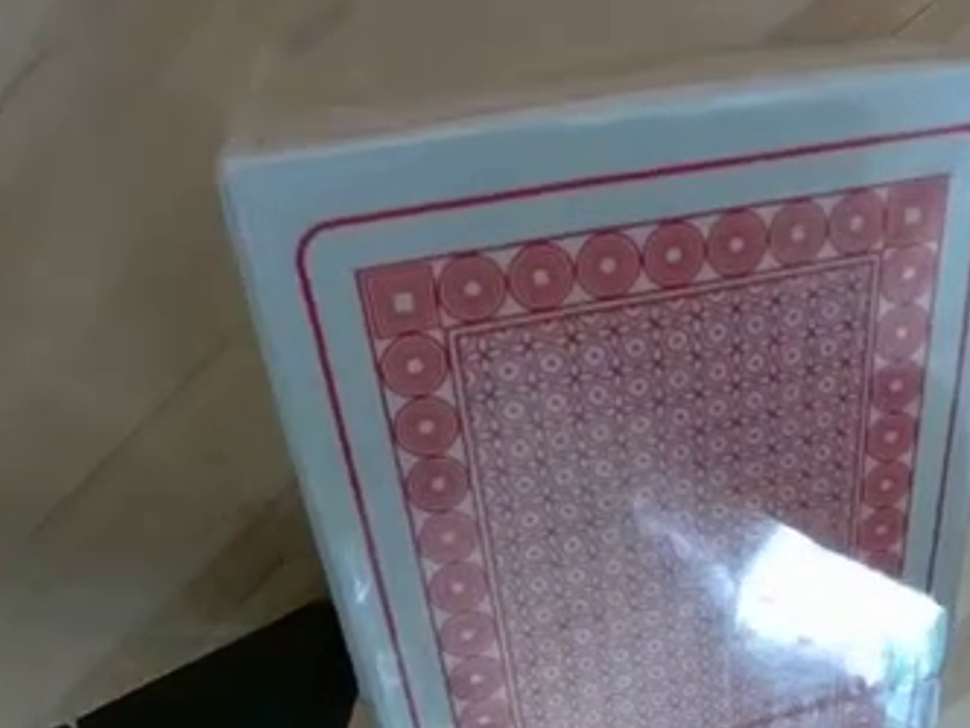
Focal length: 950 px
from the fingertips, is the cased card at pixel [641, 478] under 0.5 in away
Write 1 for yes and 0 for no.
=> 0
